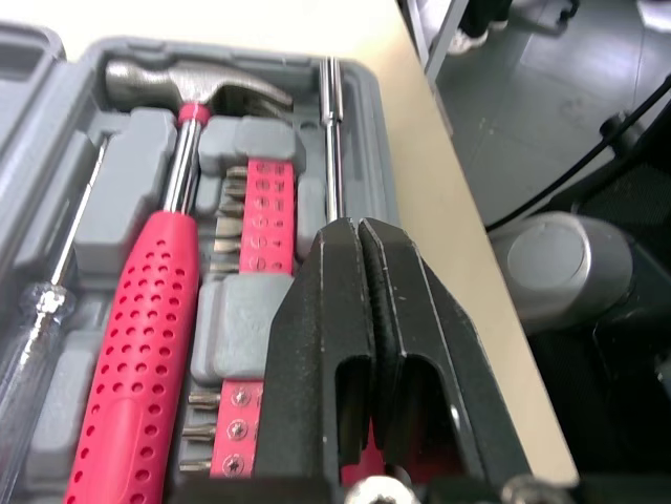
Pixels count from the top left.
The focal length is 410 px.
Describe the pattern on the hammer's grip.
The grip is covered with rows of small round dimples.
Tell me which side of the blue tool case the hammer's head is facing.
The tool case is grey rather than blue, and the hammer's head is at the far end of it, near the top of the photo.
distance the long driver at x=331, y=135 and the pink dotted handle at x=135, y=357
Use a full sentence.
The vector from the long driver at x=331, y=135 to the pink dotted handle at x=135, y=357 has a length of 4.0in.
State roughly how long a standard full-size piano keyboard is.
A standard 88-key piano keyboard is roughly 1.2 metres, or about 4 feet, long.
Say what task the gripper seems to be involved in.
The gripper seems to be positioned over an open tool kit to pick up or put away a tool.
